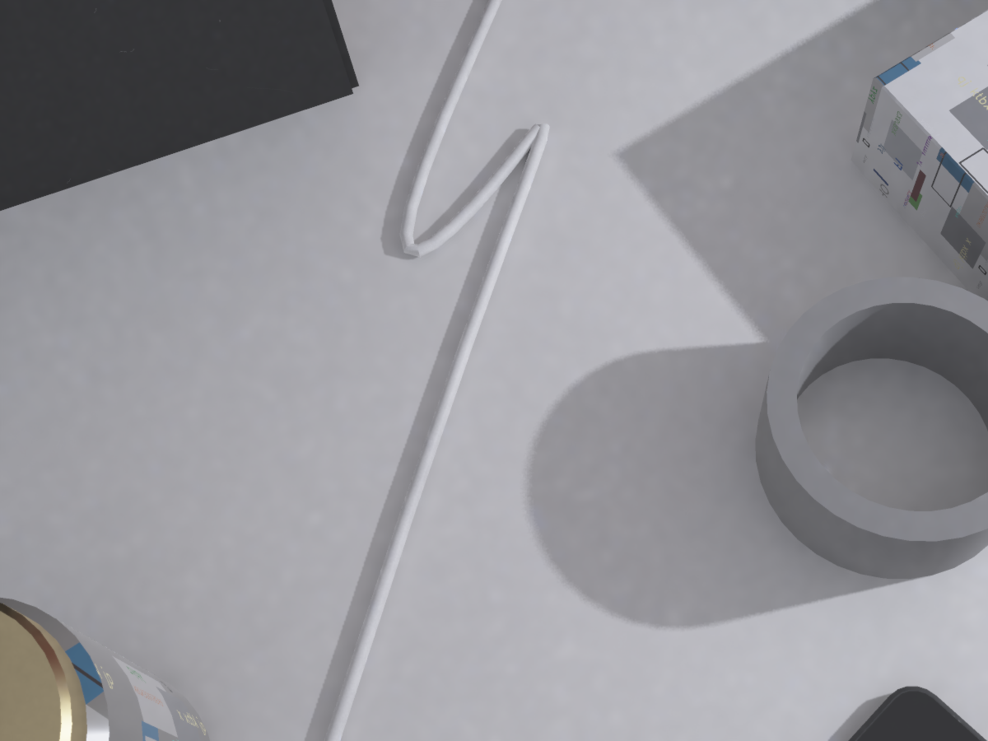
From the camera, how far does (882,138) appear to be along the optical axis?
0.51 m

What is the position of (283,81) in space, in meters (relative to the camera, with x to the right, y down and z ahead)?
(-0.088, -0.121, 0.560)

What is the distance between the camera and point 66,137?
0.55 metres

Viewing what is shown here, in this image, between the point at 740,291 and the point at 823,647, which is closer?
the point at 823,647

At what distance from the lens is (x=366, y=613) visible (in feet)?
1.59

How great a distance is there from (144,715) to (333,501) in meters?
0.12

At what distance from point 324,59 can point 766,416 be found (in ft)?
0.79

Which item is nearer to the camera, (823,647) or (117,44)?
(823,647)

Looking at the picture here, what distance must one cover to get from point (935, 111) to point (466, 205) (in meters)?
0.18

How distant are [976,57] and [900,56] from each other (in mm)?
73

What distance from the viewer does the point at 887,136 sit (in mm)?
507

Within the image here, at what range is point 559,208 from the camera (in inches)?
21.62

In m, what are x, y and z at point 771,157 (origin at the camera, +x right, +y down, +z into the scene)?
(0.114, -0.088, 0.549)

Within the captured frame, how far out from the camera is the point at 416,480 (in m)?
0.50

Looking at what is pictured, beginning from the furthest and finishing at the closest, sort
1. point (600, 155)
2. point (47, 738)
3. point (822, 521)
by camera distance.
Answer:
point (600, 155)
point (822, 521)
point (47, 738)

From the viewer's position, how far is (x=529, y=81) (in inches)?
22.67

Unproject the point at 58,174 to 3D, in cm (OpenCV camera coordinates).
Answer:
(-18.5, -8.3, 56.7)

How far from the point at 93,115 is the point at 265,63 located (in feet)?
0.24

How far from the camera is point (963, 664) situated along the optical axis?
46.2cm

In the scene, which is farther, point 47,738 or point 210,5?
point 210,5

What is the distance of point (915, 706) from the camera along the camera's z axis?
45.0cm

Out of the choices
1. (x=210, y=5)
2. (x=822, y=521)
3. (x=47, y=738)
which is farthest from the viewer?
(x=210, y=5)

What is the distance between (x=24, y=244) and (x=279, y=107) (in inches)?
4.84
